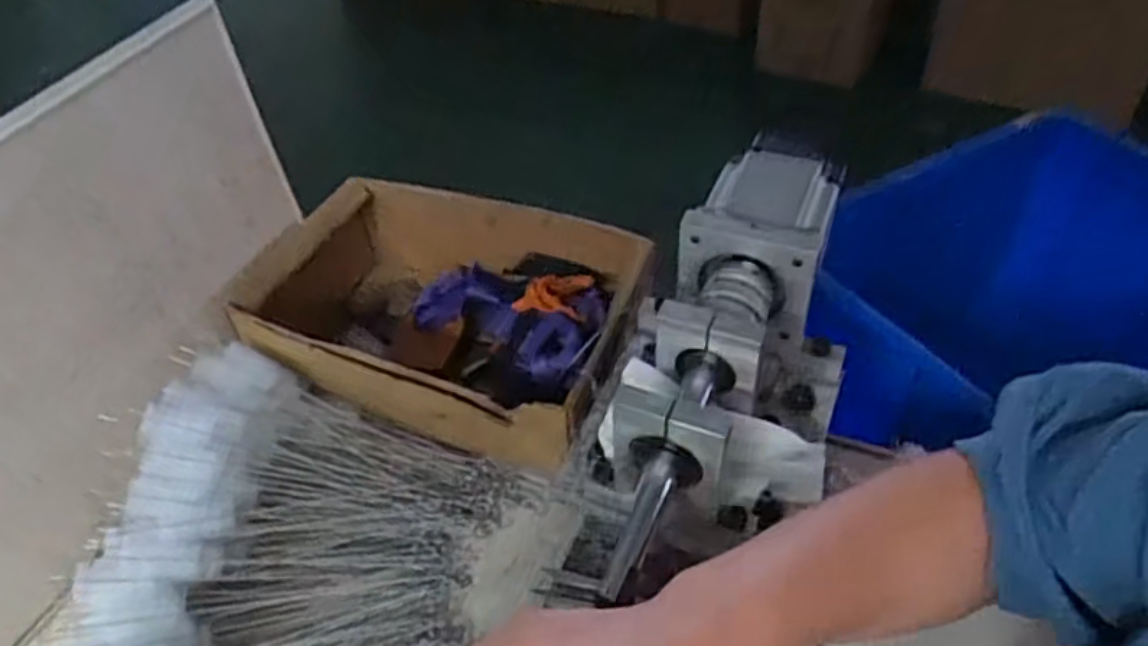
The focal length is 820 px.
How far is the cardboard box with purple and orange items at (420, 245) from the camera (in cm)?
65.7
